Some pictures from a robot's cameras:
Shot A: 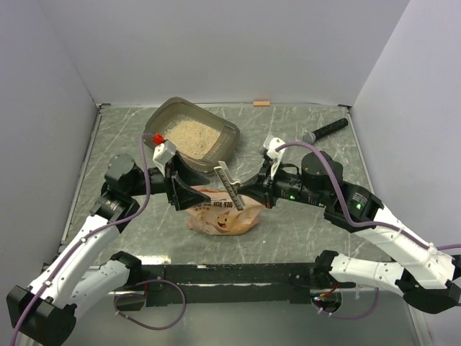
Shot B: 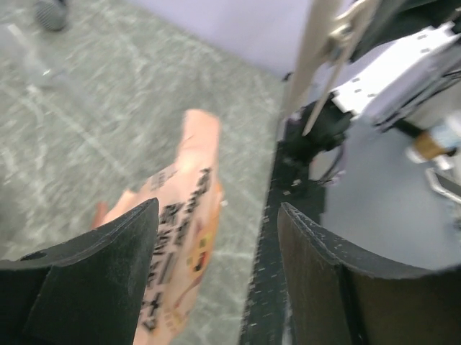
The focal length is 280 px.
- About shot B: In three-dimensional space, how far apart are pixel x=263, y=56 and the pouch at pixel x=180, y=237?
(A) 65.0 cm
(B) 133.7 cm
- (A) 65.0 cm
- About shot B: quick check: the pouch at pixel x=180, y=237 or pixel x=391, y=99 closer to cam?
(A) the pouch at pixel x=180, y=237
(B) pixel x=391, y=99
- (A) the pouch at pixel x=180, y=237
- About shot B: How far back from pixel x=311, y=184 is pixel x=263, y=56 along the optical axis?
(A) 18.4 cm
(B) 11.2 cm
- (A) 18.4 cm
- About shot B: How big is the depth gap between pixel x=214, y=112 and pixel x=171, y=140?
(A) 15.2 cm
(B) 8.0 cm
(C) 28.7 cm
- (B) 8.0 cm
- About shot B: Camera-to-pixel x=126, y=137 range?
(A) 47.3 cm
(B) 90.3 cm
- (A) 47.3 cm
